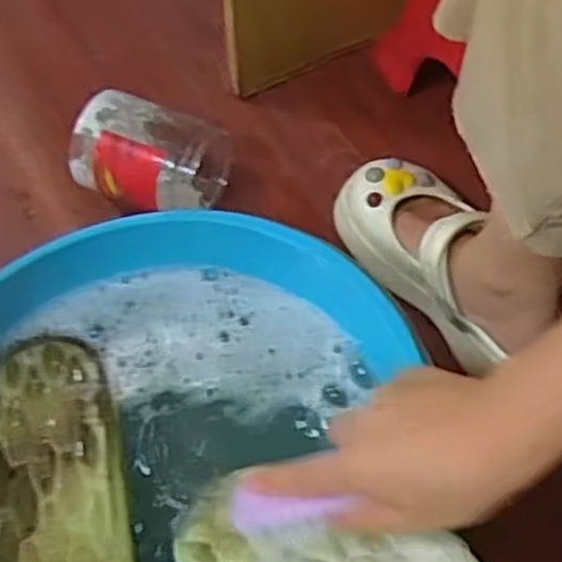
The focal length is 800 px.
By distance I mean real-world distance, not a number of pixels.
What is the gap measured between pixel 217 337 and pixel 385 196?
0.702ft

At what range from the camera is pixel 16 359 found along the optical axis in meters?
0.61

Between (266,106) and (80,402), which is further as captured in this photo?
(266,106)

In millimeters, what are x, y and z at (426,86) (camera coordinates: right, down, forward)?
(157, -209, 844)

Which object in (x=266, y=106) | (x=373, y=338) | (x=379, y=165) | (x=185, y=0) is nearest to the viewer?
(x=373, y=338)

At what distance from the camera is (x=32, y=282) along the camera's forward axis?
595 millimetres

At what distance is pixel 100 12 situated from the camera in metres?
0.92

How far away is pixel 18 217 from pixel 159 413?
319 mm

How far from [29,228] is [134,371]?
274 mm

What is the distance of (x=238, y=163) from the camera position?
81.0cm

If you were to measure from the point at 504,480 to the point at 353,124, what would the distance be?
552 mm

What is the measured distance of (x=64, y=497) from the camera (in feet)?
1.81

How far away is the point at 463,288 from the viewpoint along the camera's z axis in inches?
25.85

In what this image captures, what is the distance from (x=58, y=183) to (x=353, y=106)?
12.58 inches

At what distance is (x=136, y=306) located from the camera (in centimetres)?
63.1

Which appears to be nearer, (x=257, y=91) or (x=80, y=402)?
(x=80, y=402)

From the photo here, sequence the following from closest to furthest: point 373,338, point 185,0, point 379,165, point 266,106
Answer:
point 373,338, point 379,165, point 266,106, point 185,0

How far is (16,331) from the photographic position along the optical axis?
2.007ft

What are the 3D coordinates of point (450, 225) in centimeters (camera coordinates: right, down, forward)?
(14.2, -4.7, 66.4)

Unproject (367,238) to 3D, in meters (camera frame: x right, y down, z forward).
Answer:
(0.079, -0.039, 0.723)

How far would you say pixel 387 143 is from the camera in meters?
0.83

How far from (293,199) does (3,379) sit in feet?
1.07

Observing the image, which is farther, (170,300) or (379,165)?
(379,165)
